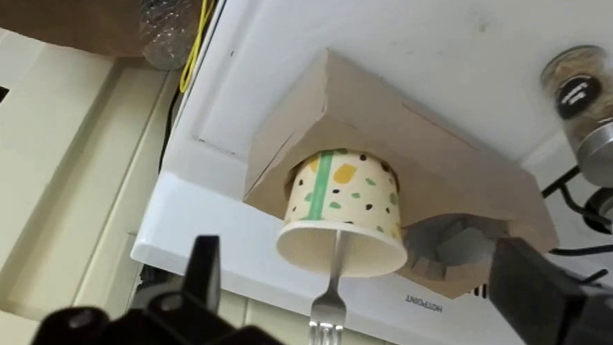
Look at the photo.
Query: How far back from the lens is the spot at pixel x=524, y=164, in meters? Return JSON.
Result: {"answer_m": 0.44}
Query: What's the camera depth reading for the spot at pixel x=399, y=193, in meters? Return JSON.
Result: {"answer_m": 0.37}
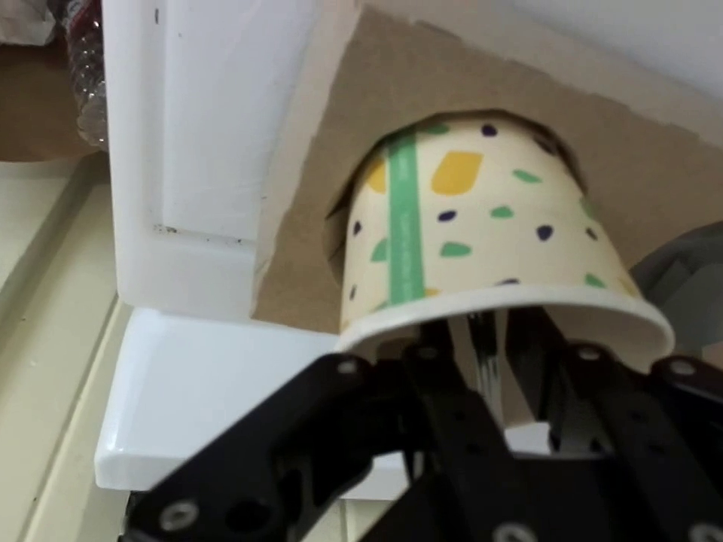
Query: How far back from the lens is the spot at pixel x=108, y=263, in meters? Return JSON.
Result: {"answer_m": 0.46}
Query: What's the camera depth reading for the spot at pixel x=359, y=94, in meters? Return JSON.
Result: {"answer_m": 0.14}
